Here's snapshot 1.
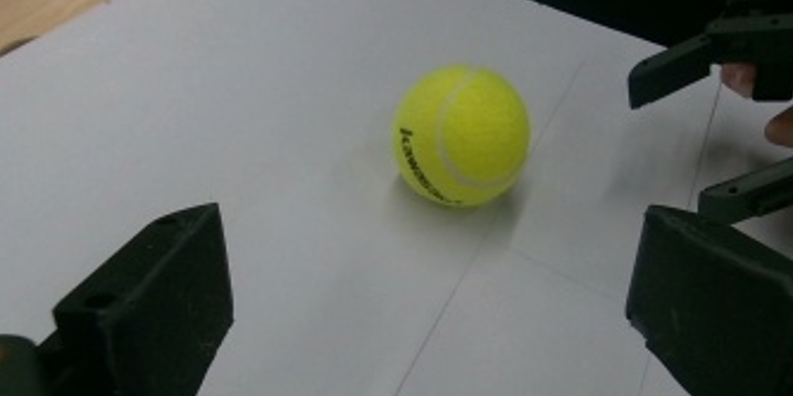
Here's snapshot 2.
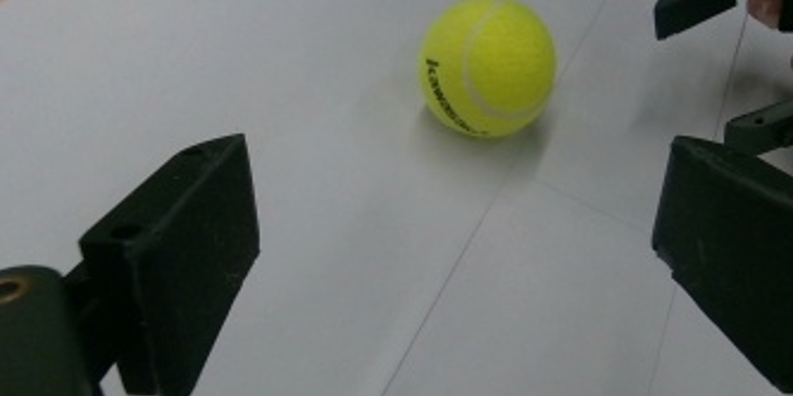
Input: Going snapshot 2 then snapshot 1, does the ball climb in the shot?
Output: no
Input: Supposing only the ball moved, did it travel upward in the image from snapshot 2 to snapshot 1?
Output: no
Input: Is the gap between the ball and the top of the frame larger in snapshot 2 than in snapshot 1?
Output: no
